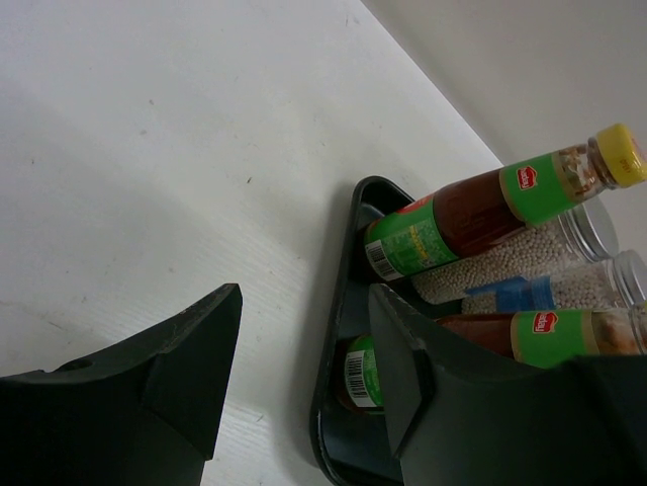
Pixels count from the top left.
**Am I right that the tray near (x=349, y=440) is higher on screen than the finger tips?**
no

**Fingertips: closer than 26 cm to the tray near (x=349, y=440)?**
yes

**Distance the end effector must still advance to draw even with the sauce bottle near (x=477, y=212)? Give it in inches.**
3.6 in

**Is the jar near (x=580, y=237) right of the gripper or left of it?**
right

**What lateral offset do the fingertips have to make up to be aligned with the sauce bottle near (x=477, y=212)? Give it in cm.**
right: 10.5 cm

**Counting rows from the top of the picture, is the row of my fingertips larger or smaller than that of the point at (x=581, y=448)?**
smaller

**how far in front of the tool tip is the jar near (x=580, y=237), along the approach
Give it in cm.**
8.9 cm

